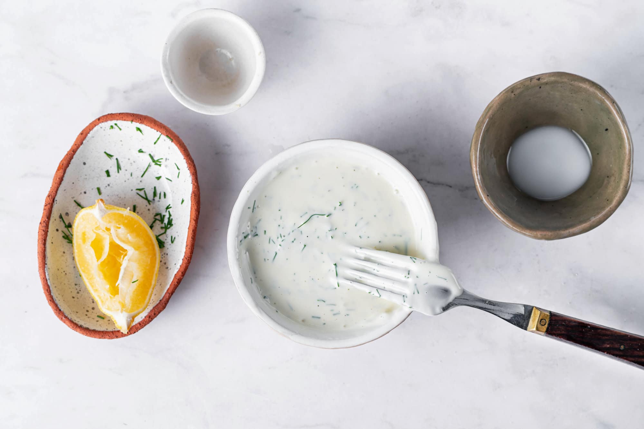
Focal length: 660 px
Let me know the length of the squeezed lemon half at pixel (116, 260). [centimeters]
7.1
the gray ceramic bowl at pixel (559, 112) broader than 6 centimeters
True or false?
True.
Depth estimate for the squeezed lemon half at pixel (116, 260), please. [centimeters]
36.0
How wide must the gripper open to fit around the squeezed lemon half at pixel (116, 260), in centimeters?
4.4
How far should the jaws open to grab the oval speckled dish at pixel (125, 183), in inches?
3.4
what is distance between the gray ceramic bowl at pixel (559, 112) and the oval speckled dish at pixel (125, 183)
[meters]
0.245
